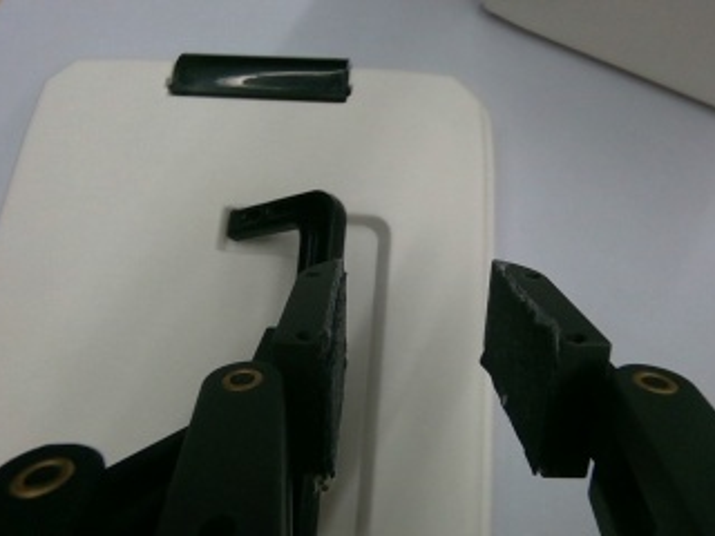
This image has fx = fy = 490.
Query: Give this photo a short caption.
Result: Gripper over a pale panel
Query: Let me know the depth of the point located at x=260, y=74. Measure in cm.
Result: 18.7
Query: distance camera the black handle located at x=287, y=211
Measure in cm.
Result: 15.7
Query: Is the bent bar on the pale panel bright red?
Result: No, the bent bar is black.
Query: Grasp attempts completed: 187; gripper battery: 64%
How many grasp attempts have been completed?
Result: 187 grasp attempts have been completed.
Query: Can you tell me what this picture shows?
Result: Two dark gripper fingers are held open over a pale panel that has a bent black bar and a shiny black strip on it, with a light surface around it.
